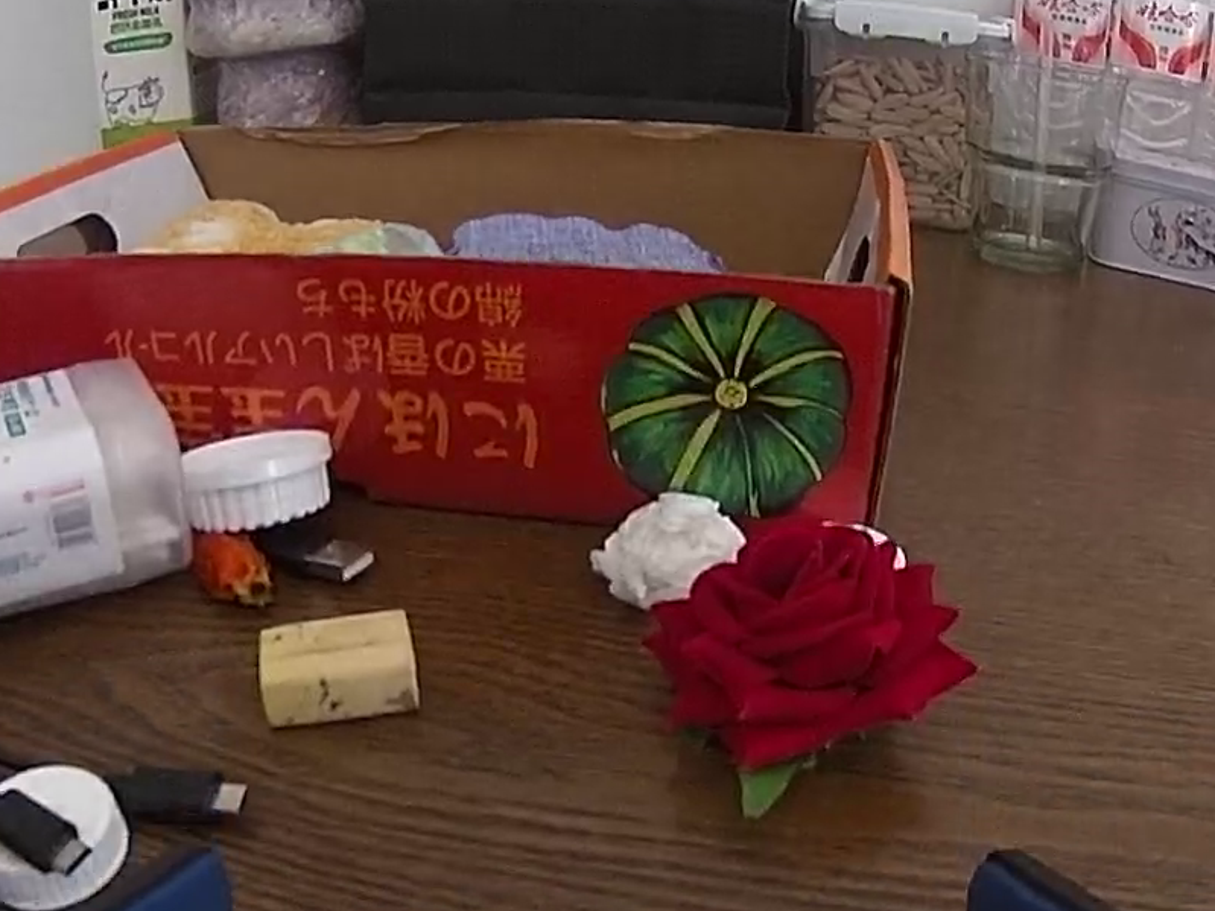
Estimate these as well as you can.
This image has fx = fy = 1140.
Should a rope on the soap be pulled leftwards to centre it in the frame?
no
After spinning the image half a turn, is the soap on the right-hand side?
yes
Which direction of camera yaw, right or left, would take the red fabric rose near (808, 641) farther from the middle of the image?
left
